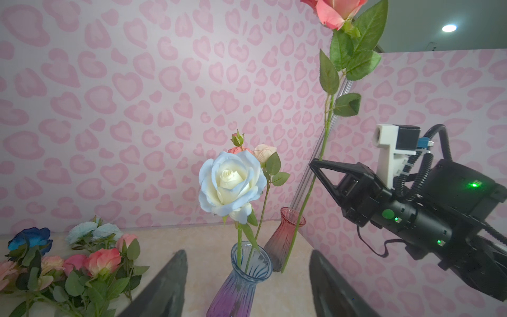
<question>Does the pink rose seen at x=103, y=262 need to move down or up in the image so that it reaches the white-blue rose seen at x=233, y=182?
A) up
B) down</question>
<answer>A) up</answer>
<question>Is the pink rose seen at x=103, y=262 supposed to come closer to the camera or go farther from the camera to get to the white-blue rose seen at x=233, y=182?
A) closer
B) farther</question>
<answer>A) closer</answer>
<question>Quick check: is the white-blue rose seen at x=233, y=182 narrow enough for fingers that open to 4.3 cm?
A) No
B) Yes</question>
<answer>A) No</answer>
